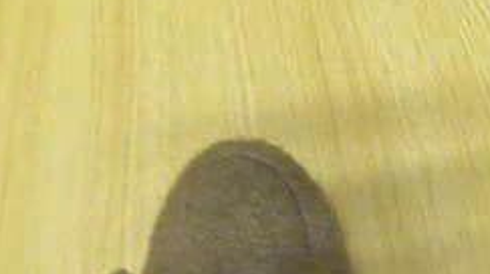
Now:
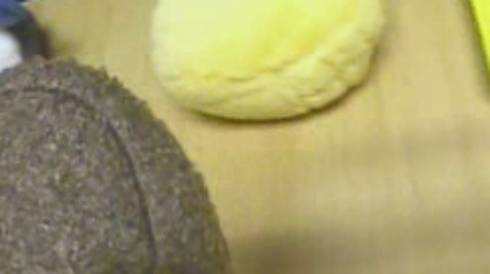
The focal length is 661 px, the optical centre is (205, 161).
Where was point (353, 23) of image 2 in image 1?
out of view
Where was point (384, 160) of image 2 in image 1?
out of view
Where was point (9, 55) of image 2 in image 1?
out of view
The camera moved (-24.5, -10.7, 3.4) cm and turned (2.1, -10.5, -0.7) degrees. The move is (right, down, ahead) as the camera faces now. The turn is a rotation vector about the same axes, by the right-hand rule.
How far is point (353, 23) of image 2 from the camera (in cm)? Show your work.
Match in image 1: out of view, so can't triangulate
Depth ~ 42.2 cm
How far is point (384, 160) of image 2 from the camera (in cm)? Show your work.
Match in image 1: out of view, so can't triangulate
Depth ~ 45.2 cm
